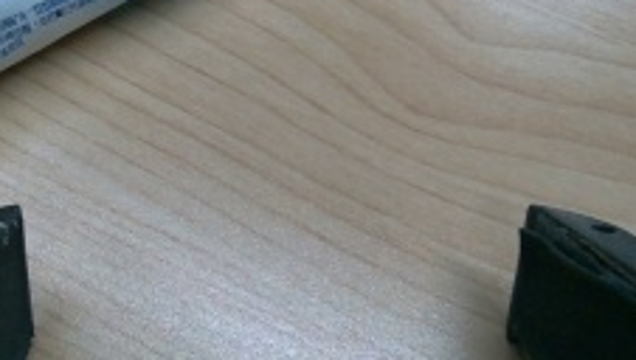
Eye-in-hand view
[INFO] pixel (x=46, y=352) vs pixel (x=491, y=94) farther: Pixel (x=491, y=94)
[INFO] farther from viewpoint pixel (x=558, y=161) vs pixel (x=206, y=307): Pixel (x=558, y=161)
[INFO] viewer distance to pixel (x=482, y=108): 0.133 m
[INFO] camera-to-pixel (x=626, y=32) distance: 0.149 m
